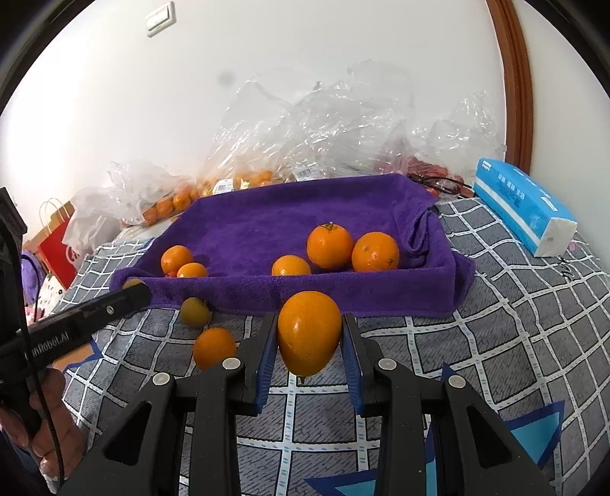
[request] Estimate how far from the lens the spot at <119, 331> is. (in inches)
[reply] 7.4 in
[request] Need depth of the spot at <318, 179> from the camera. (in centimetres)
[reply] 32.6 cm
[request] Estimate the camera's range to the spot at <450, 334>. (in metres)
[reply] 0.142 m
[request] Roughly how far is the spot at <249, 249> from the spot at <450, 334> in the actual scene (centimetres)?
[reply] 22.3 cm
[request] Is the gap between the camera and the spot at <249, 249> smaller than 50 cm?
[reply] Yes
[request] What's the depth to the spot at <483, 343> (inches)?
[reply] 4.9 in
